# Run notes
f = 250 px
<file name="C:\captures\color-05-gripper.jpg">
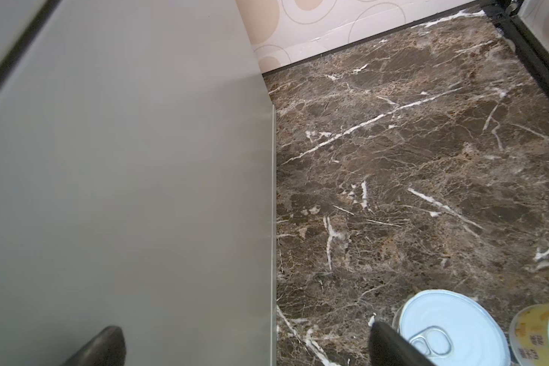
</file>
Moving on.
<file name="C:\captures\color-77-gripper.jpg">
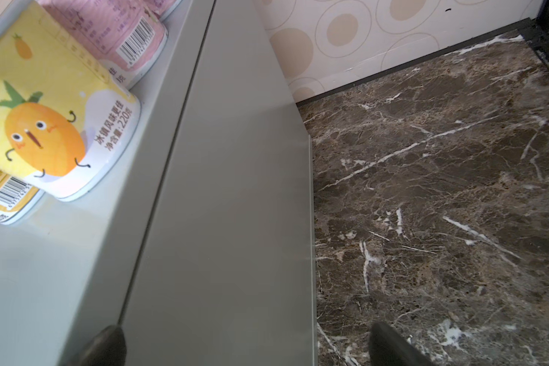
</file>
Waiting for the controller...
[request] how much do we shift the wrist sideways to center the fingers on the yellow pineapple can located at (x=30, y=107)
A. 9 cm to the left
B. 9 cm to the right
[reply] A
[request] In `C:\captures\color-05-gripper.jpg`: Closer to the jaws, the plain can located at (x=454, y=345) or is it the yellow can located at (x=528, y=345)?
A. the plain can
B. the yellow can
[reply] A
